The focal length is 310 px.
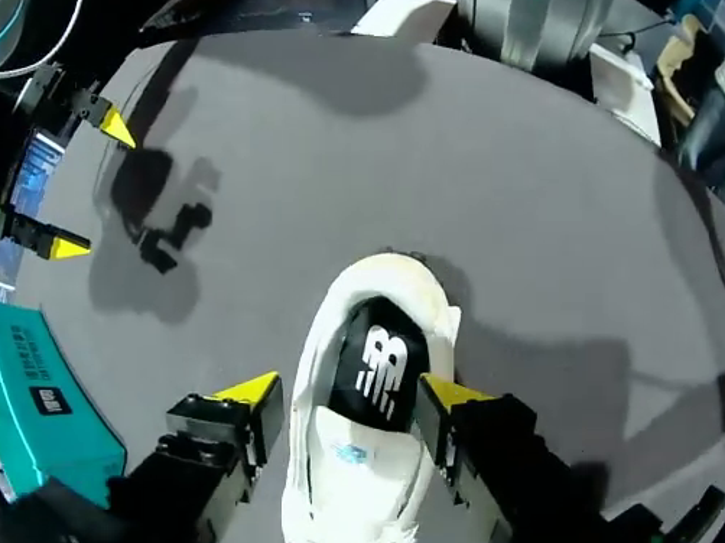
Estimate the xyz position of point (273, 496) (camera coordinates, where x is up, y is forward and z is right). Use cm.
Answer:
(-20.6, 21.6, -8.1)

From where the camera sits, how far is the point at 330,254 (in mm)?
253

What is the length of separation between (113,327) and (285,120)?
0.33 m

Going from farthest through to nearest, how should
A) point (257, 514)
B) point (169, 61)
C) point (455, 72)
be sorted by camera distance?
point (169, 61) → point (455, 72) → point (257, 514)

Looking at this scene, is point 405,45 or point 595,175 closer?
point 595,175

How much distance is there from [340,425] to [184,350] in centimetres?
18.6

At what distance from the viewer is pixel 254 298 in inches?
10.12

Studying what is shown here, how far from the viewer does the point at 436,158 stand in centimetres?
25.5

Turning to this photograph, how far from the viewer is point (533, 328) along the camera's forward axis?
213mm

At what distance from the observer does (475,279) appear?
0.751 feet

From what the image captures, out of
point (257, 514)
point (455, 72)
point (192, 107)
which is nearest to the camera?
point (257, 514)

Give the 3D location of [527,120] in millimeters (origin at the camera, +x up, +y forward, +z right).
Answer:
(151, 247, 166)

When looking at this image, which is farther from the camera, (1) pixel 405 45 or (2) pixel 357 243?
(1) pixel 405 45

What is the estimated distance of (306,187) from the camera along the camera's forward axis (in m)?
0.27

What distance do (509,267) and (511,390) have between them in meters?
0.10

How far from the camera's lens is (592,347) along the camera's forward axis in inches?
7.82

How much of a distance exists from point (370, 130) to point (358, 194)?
7.0 cm

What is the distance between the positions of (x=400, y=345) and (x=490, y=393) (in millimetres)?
92

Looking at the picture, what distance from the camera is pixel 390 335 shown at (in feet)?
0.62

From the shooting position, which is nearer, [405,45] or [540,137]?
[540,137]

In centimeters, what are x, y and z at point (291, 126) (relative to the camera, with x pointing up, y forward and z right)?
(15.2, 29.0, -7.5)

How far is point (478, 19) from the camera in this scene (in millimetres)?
465

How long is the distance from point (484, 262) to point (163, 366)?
1.062ft
